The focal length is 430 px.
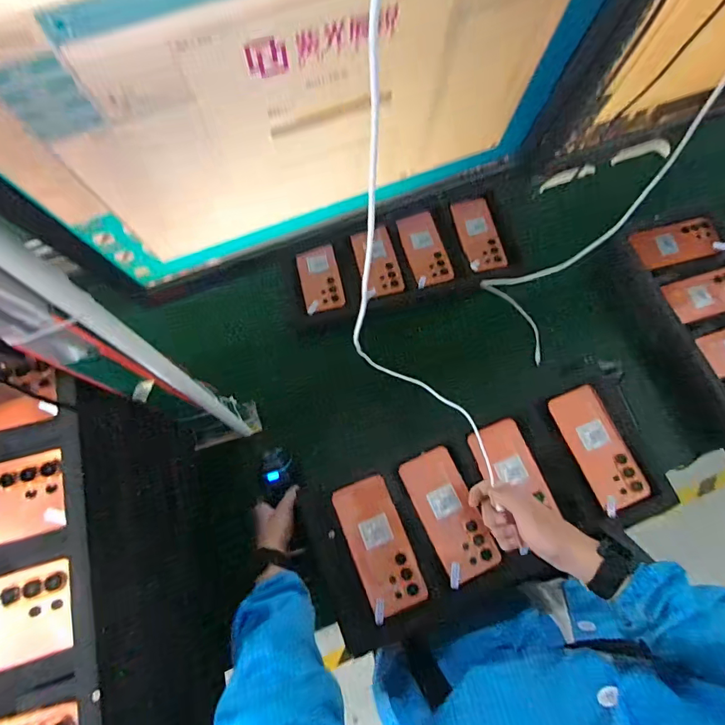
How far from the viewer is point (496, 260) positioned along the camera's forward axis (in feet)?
2.850

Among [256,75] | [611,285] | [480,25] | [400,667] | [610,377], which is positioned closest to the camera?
[256,75]

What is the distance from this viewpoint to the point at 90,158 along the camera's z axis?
0.710 feet

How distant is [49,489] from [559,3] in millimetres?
576

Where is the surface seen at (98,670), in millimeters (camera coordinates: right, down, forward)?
(-235, 274, 383)

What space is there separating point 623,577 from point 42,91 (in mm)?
574

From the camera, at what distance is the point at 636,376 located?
0.805 meters

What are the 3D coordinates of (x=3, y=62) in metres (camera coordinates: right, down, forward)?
(-0.135, -0.113, 0.162)

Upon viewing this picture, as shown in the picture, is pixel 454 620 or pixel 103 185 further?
pixel 454 620

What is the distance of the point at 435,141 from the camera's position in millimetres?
324

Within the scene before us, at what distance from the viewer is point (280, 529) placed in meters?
0.617

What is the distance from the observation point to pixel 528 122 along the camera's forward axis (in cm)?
34.0

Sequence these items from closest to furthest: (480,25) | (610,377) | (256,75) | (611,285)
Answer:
(256,75) → (480,25) → (610,377) → (611,285)

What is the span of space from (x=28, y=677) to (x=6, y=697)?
21 millimetres

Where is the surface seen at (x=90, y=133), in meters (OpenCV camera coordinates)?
(-0.129, -0.108, 0.204)

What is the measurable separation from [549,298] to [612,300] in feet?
0.370

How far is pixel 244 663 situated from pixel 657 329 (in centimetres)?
83.0

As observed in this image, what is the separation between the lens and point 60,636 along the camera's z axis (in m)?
0.392

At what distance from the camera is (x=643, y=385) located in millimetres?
802

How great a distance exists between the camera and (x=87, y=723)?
37.0cm

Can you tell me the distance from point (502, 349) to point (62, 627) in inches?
29.77

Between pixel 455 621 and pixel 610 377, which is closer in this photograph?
pixel 455 621

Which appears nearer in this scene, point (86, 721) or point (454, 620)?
point (86, 721)
